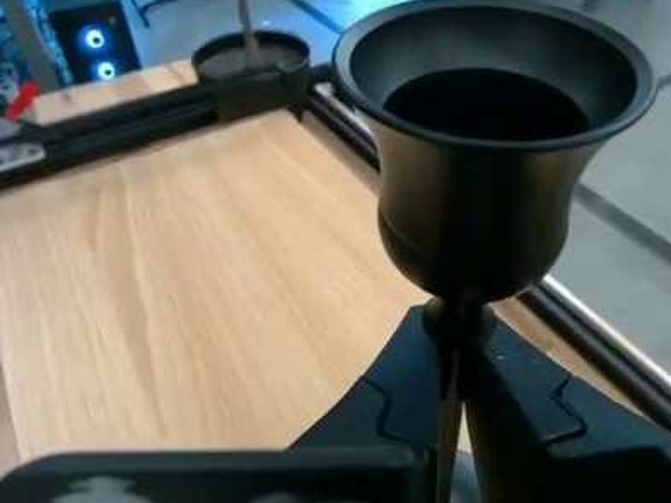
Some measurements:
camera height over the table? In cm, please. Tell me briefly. The camera is 20.4 centimeters above the table.
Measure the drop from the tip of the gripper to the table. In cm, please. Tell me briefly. The fingertips are 11.6 centimeters off the table.
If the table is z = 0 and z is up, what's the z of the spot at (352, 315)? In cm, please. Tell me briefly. The spot at (352, 315) is 0.0 centimeters above the table.
